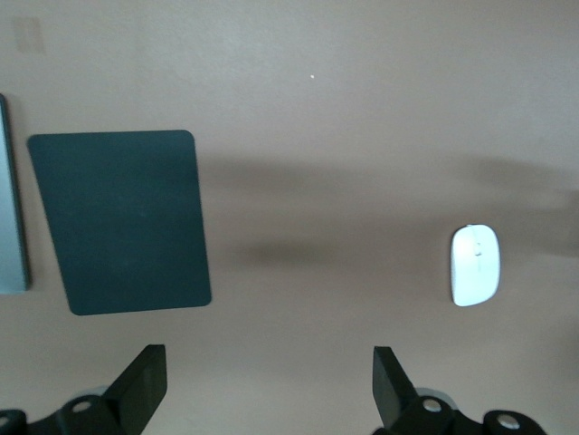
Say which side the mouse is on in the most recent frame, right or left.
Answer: Right.
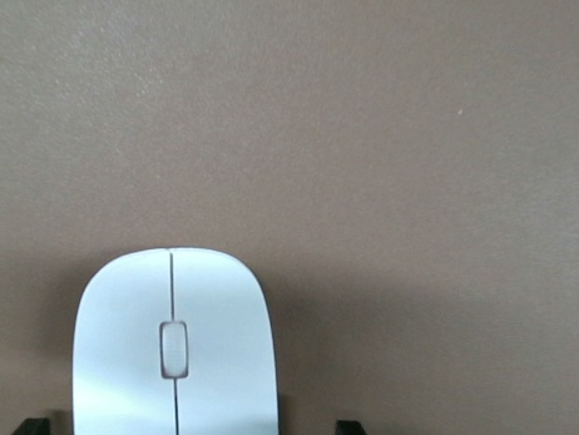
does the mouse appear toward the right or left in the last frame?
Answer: Left.
